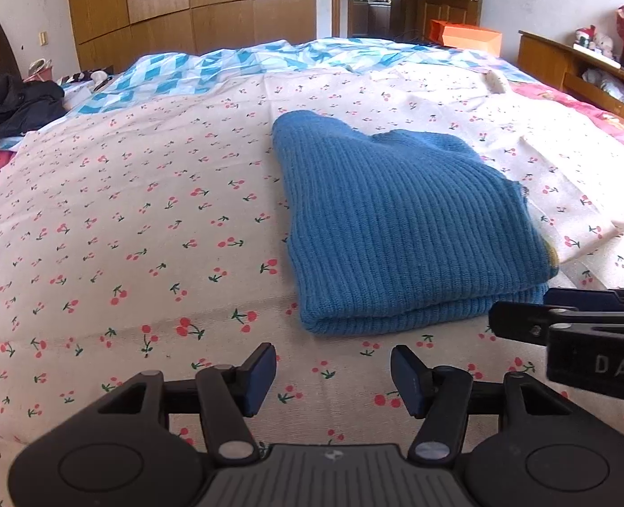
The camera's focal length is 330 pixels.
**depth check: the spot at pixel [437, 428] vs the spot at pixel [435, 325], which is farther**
The spot at pixel [435, 325] is farther.

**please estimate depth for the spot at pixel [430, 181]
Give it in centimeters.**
Depth: 21.0cm.

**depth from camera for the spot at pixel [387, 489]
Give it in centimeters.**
Maybe 4.6cm.

